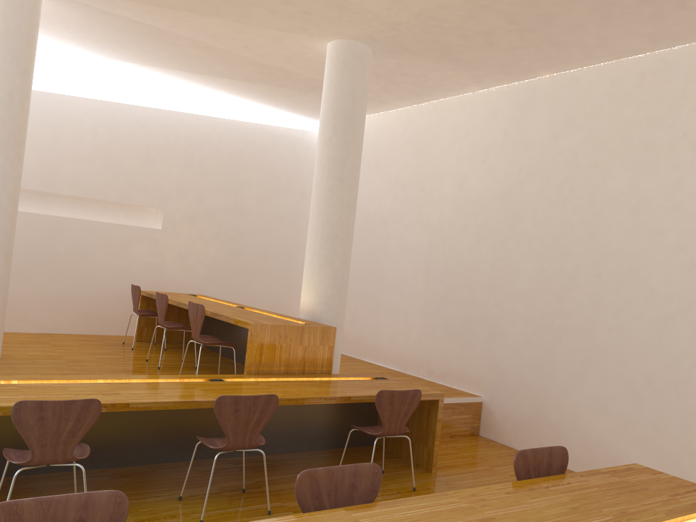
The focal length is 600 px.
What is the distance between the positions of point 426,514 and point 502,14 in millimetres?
3782

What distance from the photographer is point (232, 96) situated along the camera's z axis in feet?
26.0

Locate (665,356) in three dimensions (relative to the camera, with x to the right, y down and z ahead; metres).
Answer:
(2.35, 0.71, 4.46)

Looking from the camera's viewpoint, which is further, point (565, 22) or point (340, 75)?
point (340, 75)

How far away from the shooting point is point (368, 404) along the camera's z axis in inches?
200

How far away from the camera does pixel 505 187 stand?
19.4 ft

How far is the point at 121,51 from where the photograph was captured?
6.60 m

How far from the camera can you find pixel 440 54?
216 inches

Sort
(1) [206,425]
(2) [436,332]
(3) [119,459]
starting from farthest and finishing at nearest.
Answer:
(2) [436,332] → (1) [206,425] → (3) [119,459]

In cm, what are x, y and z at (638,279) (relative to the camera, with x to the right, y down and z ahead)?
(226, 14, 469)

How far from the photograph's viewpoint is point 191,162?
7.94m

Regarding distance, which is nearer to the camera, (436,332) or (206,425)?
(206,425)

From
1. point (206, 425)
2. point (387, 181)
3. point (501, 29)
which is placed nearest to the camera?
point (206, 425)

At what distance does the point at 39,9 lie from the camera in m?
5.33

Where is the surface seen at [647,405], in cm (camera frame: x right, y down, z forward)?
(225, 109, 454)

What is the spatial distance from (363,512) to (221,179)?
261 inches

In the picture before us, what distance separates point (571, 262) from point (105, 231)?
5376mm

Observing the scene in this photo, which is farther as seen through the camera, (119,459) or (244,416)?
(119,459)

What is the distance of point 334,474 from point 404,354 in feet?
15.5

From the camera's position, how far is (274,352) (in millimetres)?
4640

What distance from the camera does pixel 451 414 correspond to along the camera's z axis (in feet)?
18.6

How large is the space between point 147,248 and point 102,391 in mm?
4449

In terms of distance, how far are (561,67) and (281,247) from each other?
4.66 m
